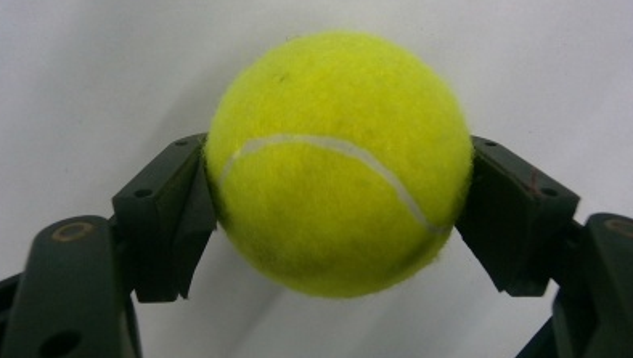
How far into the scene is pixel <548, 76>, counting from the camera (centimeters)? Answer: 13.5 cm
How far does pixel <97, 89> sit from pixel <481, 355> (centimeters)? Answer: 19.4 cm
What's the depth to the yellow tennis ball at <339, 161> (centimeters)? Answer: 7.2 cm
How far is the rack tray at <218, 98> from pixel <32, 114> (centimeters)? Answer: I don't see any rack tray in this image.
